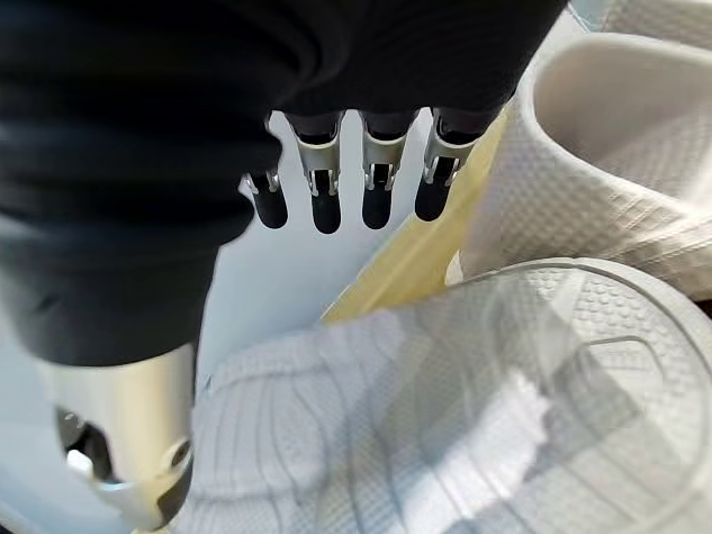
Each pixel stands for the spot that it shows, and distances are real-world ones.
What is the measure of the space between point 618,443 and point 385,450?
97 millimetres

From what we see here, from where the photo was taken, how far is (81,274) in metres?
0.05

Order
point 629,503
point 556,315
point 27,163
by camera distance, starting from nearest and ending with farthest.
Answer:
point 27,163
point 629,503
point 556,315

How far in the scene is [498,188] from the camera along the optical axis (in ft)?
0.66

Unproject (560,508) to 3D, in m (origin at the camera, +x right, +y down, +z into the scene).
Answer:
(0.072, 0.085, 0.124)

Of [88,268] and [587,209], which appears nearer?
[88,268]

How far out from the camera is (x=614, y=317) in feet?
0.51

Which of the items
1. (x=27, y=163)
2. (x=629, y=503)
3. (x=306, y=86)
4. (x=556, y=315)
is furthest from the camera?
(x=556, y=315)

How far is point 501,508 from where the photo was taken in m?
0.13

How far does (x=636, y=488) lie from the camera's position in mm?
117

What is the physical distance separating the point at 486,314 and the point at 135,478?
0.552 feet

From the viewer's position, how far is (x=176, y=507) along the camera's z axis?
79 mm

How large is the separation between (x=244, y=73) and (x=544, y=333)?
0.16m

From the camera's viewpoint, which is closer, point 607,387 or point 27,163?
point 27,163

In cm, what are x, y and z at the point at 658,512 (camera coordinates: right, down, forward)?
(9.4, 7.6, 11.0)

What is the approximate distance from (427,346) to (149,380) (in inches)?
6.52

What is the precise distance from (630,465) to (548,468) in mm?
26

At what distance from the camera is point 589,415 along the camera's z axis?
0.453ft

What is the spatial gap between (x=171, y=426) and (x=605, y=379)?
15.4cm

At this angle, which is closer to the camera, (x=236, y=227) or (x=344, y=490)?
(x=236, y=227)

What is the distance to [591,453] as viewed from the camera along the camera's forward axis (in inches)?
5.11

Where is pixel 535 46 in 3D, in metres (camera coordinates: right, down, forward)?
(0.036, -0.044, 0.075)

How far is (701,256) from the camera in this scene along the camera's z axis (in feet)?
0.50
